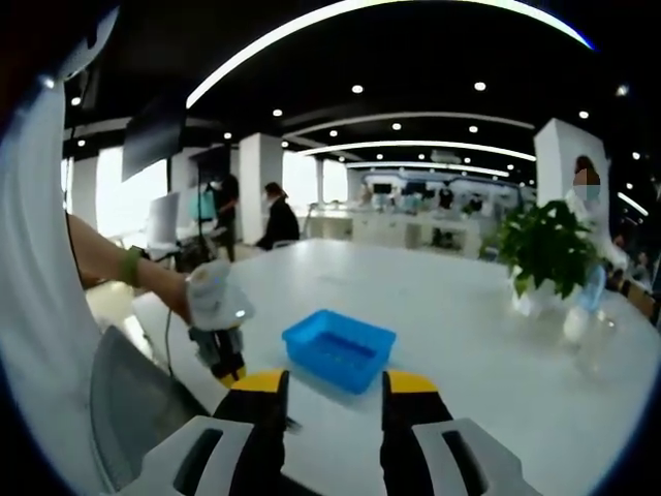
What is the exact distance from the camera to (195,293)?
7.28 inches

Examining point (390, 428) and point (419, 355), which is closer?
point (390, 428)

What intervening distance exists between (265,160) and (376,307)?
4.171 meters

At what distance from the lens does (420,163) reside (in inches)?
194.04

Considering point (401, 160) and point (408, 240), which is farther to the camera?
point (401, 160)

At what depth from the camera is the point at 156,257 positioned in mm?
650

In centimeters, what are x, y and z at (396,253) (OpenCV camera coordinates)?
(32.2, -6.0, 108.7)

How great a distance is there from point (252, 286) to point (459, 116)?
3.903 m

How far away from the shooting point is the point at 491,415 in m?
0.203

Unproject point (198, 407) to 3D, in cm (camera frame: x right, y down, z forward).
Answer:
(-20.5, 21.7, 23.4)

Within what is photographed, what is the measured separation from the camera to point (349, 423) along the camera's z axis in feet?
0.789

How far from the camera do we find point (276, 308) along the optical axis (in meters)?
0.556

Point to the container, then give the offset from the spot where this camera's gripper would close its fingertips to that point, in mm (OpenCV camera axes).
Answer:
[339, 348], offset (8, 97, 271)

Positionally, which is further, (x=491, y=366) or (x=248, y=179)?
(x=248, y=179)

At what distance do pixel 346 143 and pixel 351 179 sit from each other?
958 mm

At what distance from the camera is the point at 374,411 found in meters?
0.258

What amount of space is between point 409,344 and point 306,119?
4239mm

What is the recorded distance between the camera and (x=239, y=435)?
0.048m
